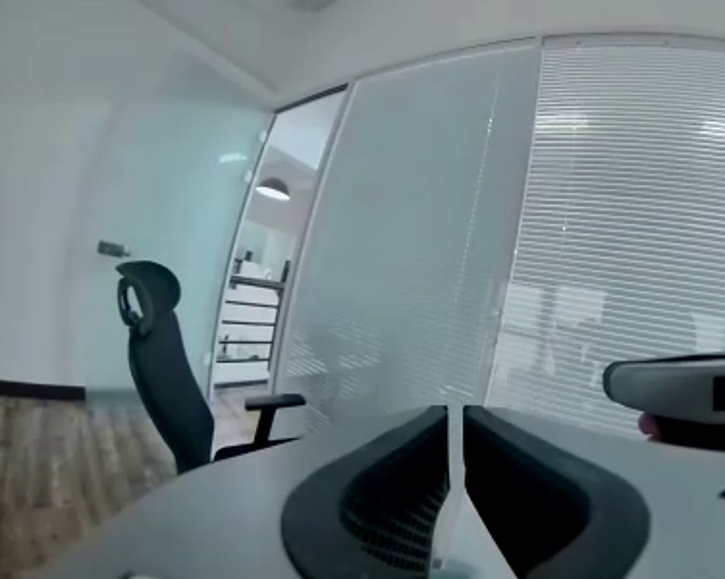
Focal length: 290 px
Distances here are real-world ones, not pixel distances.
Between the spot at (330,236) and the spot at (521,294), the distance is 97 cm.
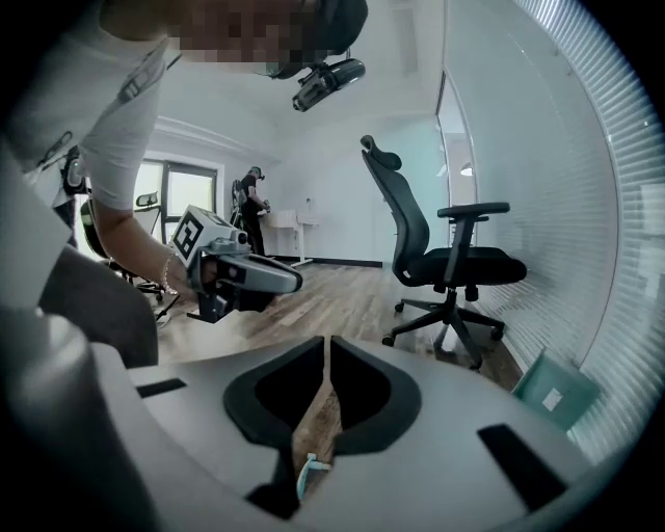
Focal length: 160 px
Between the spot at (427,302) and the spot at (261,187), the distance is 331 cm.
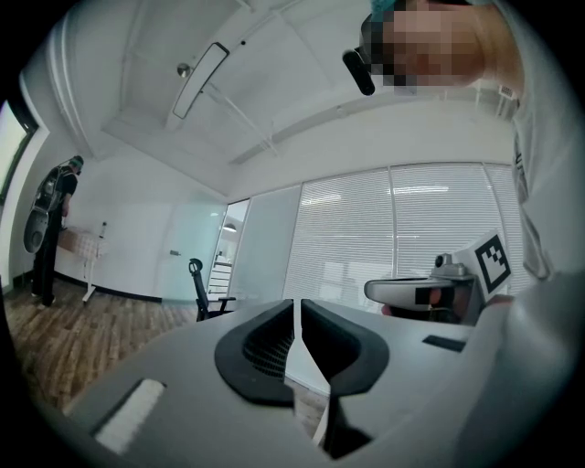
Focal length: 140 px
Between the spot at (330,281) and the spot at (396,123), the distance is 212 cm.
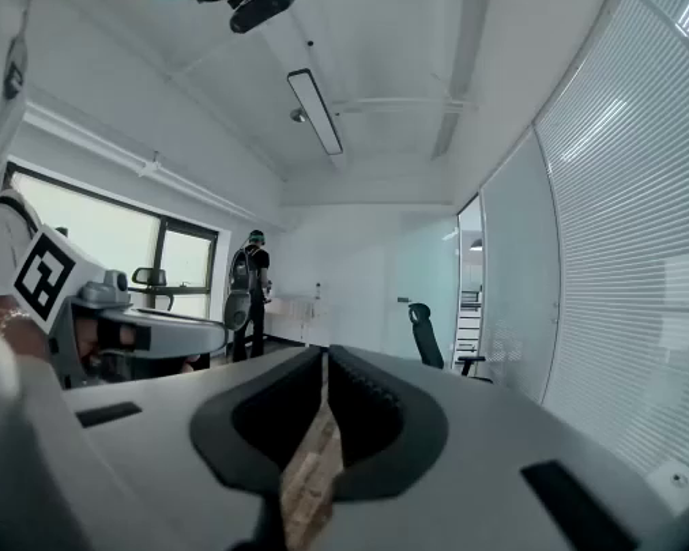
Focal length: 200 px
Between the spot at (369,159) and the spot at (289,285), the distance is 266 cm.
